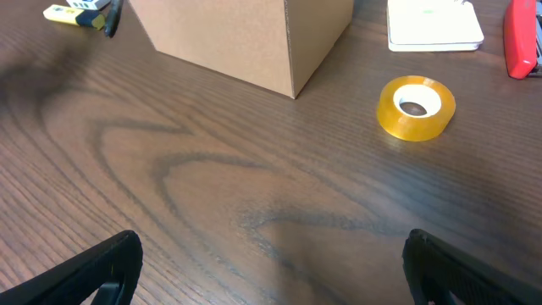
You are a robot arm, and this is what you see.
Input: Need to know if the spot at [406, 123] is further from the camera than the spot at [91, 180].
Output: no
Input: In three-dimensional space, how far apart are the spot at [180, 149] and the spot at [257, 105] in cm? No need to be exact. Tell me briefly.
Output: ~8 centimeters
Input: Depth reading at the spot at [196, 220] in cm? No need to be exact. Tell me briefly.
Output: I'd estimate 21 centimeters.
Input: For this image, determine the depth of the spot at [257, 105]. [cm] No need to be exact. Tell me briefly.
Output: 26 centimeters or so.
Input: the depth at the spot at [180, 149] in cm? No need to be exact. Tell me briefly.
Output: Around 25 centimeters.
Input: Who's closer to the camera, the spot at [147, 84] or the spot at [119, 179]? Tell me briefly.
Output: It's the spot at [119, 179].
